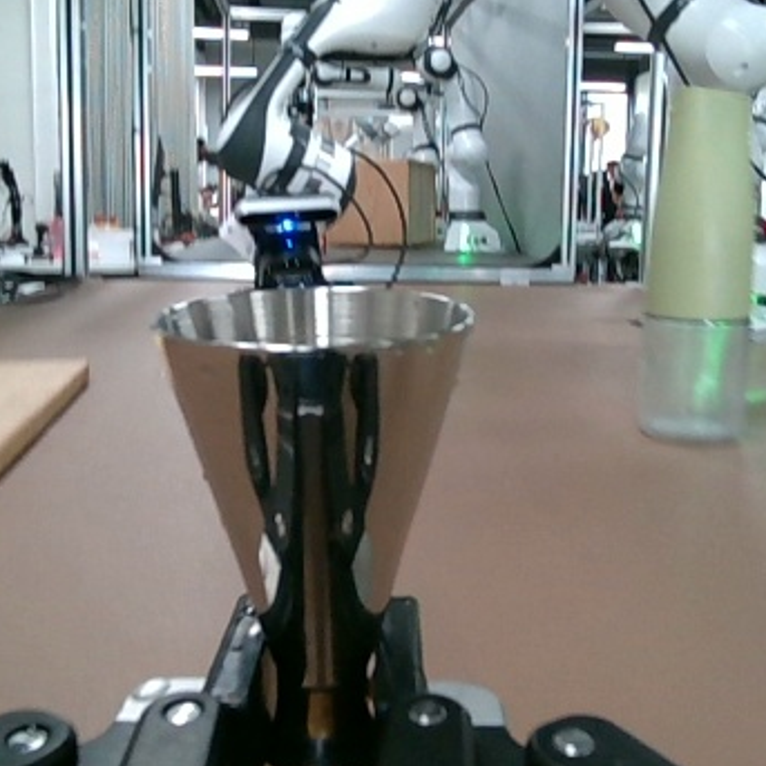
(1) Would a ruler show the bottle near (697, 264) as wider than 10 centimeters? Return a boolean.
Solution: False
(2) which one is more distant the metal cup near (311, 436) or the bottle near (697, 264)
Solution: The bottle is the farther one.
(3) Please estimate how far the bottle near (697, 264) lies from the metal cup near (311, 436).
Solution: The distance is about 50.7 centimeters.
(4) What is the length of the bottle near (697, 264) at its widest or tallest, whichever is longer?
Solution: About 22.9 centimeters, I think.
